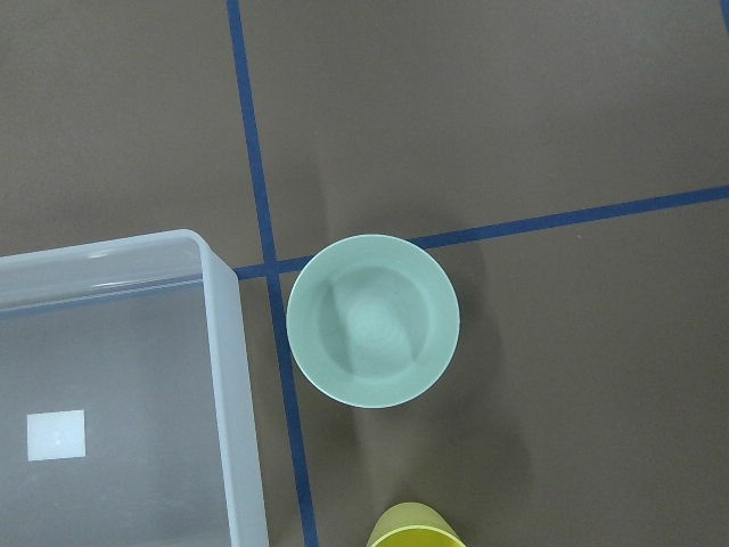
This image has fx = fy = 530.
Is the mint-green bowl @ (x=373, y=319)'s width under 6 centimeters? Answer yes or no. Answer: no
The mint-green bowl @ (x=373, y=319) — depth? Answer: about 40.8 centimeters
